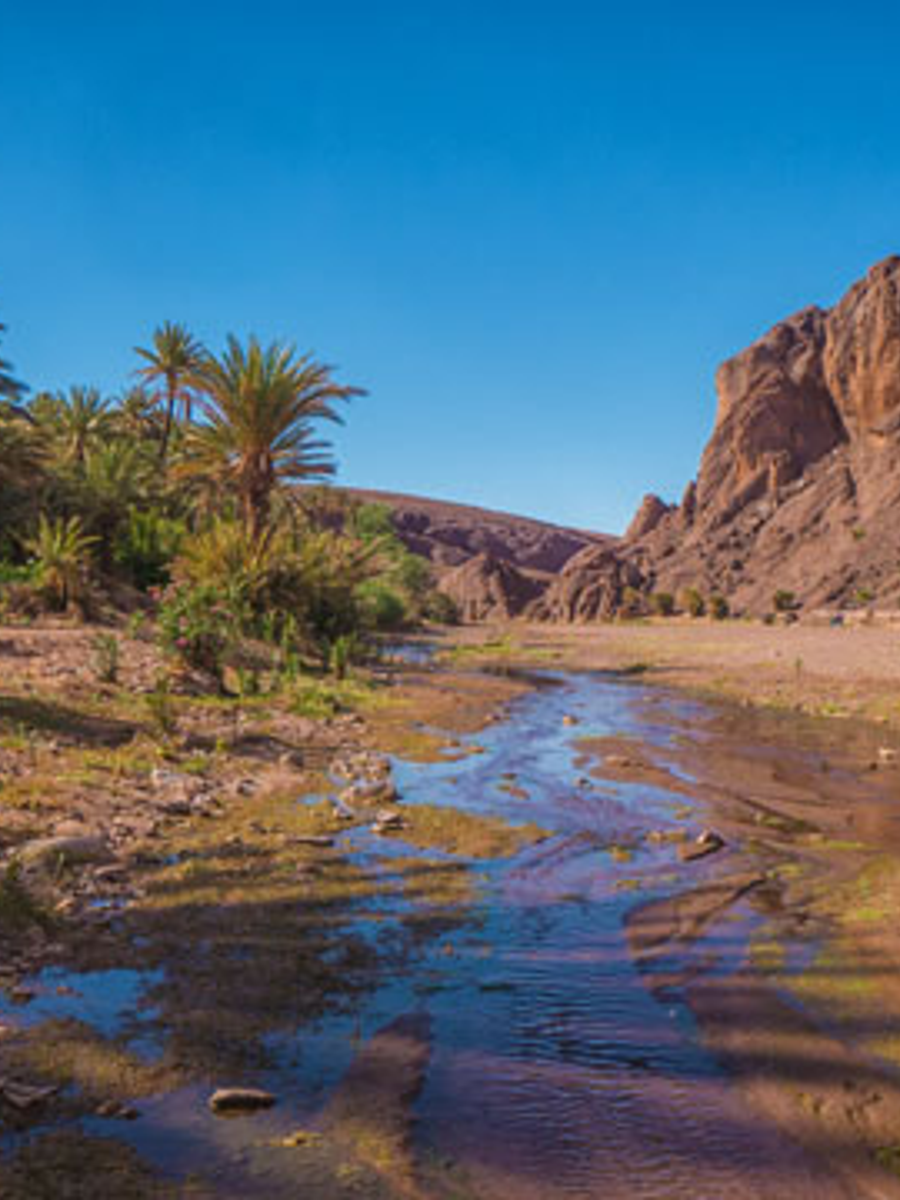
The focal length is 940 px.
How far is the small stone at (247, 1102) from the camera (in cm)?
408.0
